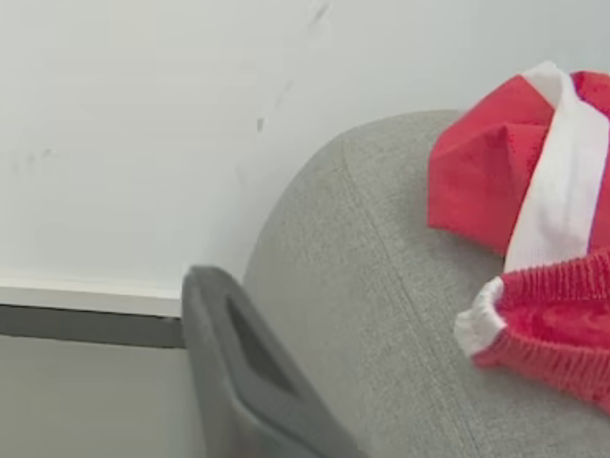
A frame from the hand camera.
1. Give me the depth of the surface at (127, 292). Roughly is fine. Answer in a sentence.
The surface at (127, 292) appears at a camera distance of 0.71 metres.
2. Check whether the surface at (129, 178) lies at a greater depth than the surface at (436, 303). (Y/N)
Y
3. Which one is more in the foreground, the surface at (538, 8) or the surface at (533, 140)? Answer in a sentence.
Of the surface at (538, 8) and the surface at (533, 140), nearest the camera position is the surface at (533, 140).
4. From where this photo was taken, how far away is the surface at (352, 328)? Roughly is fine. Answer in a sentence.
The distance from the camera to the surface at (352, 328) is 0.39 metres.
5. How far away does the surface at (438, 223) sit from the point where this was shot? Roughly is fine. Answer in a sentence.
Seen from the camera, the surface at (438, 223) lies at a depth of 0.38 metres.
